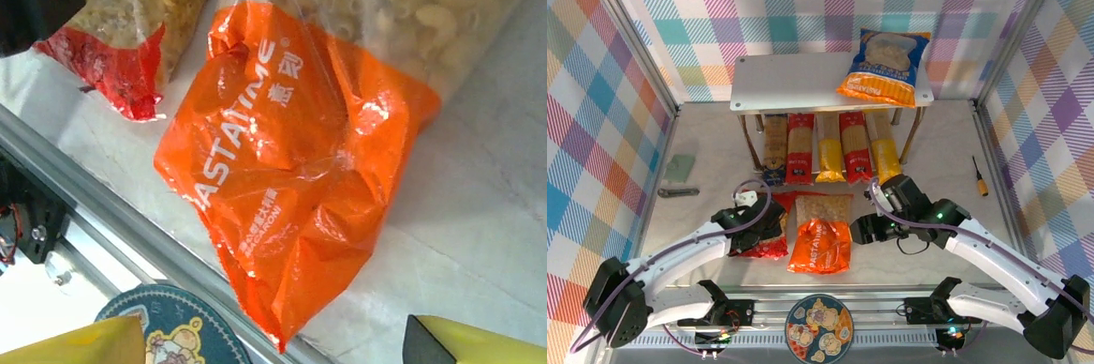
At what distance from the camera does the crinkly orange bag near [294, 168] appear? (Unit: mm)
237
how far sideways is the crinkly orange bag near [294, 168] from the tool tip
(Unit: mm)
right by 13
